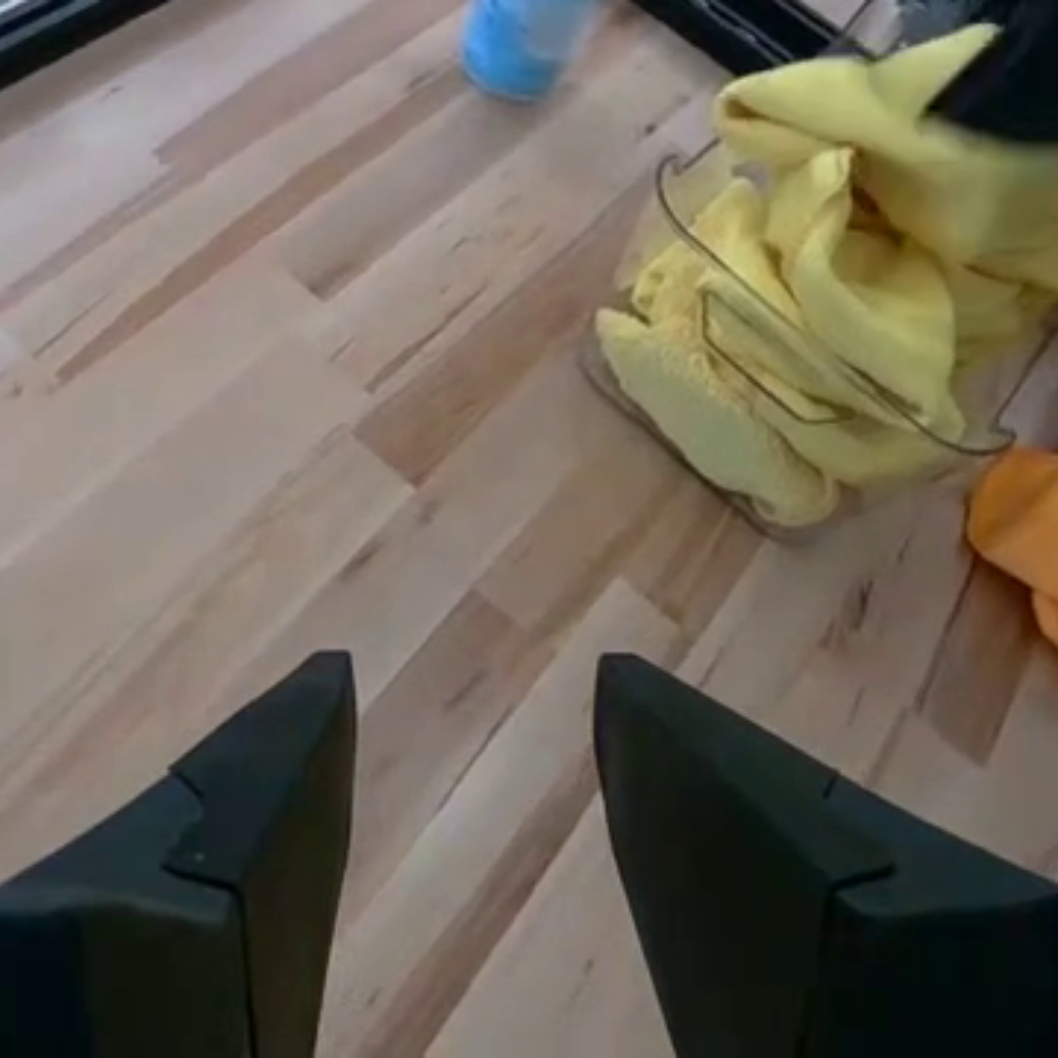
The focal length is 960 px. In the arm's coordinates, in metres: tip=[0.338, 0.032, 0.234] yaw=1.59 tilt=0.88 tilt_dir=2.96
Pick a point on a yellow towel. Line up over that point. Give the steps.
Yellow towel: pixel (918, 233)
Spot straight below the gripper: (263, 940)
Error right in the image: about 0.228 m
Error up in the image: about 0.252 m
Image right, in the arm's axes = (cos(yaw), sin(yaw)) = (cos(1.59), sin(1.59)) = (-0.019, 1.000)
Image up, in the arm's axes = (-sin(yaw), cos(yaw)) = (-1.000, -0.019)
Move = error right * image right + error up * image up = 0.228 * (-0.019, 1.000) + 0.252 * (-1.000, -0.019) = (-0.256, 0.223) m
Goal = tip + move = (0.338, 0.032) + (-0.256, 0.223) = (0.082, 0.255) m
Distance to move = sqrt((-0.256)^2 + 0.223^2) = 0.340 m
Lined up before moving (within 0.02 m)? 0.340 >= 0.02, so no
